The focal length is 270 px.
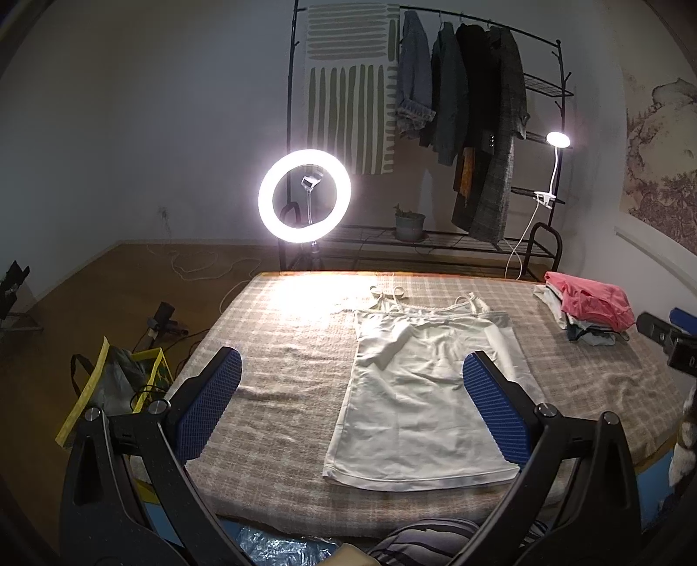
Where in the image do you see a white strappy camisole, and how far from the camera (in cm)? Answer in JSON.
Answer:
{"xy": [418, 392], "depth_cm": 37.7}

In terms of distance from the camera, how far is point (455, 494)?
0.733 feet

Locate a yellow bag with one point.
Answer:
(109, 388)

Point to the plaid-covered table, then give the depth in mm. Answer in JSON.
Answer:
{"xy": [283, 348], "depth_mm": 483}

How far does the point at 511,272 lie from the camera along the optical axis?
4.779ft

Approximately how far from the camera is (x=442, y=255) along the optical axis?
161.9cm

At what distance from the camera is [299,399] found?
14.89 inches

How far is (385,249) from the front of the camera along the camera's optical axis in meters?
1.636

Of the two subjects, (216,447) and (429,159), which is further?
(429,159)

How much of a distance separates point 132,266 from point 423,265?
1981 millimetres

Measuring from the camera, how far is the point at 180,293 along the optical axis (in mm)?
1199

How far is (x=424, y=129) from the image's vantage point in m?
0.896

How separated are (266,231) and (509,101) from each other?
5.167 feet

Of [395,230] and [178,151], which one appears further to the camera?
[178,151]

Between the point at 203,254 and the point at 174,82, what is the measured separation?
1.366 metres

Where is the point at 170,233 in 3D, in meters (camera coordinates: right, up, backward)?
(-1.436, 0.340, -1.810)

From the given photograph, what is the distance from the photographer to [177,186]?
1.635 metres

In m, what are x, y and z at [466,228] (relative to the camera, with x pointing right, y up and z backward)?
(0.574, 0.229, -1.211)

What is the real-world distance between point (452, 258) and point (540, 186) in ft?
2.612

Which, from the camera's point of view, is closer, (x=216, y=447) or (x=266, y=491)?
(x=266, y=491)

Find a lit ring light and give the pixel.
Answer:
[305,200]
